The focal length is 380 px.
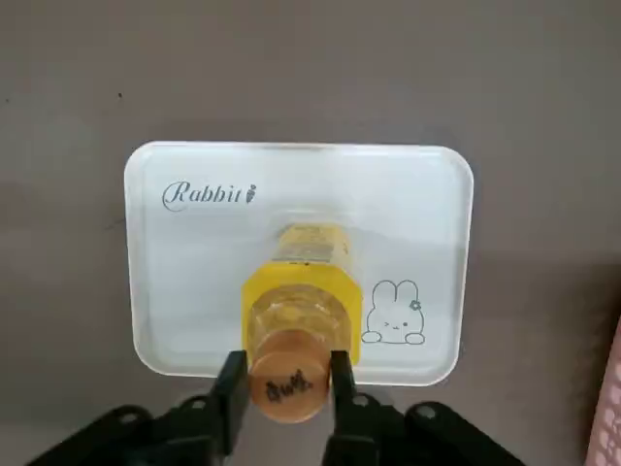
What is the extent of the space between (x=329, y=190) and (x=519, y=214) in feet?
0.554

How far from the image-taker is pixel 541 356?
350 millimetres

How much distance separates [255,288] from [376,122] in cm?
20.6

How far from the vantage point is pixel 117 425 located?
98 mm

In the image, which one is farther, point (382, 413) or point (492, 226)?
point (492, 226)

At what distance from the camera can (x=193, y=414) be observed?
0.336 ft

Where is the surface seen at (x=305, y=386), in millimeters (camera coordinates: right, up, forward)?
(-2, -54, 134)

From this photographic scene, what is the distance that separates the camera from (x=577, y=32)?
0.996 feet

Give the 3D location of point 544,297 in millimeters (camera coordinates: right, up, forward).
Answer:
(213, -57, 340)

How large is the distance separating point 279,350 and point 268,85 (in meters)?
0.254

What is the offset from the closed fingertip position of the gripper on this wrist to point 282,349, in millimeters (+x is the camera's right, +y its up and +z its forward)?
(-2, 14, -21)

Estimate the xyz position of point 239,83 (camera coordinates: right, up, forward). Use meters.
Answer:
(-0.063, 0.131, 0.323)

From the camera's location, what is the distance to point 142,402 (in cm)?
37.7

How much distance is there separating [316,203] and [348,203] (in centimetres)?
2.8

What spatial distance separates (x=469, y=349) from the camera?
352 millimetres

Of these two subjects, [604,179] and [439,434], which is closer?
[439,434]

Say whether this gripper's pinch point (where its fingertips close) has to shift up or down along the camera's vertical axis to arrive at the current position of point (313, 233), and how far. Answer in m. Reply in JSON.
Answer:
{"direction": "up", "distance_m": 0.056}

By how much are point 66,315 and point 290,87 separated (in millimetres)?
306

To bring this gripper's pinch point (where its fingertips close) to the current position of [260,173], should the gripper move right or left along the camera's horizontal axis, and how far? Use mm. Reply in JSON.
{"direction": "left", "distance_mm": 37}

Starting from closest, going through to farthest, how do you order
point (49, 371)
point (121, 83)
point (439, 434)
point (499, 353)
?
point (439, 434) → point (121, 83) → point (499, 353) → point (49, 371)

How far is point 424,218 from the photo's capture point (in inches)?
13.07

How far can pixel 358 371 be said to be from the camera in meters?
0.359

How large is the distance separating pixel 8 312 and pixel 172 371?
17.3cm

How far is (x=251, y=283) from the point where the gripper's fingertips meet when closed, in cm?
4.5

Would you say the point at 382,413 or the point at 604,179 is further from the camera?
the point at 604,179

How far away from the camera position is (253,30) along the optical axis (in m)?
0.315

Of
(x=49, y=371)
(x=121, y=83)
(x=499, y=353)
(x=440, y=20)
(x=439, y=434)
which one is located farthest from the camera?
(x=49, y=371)
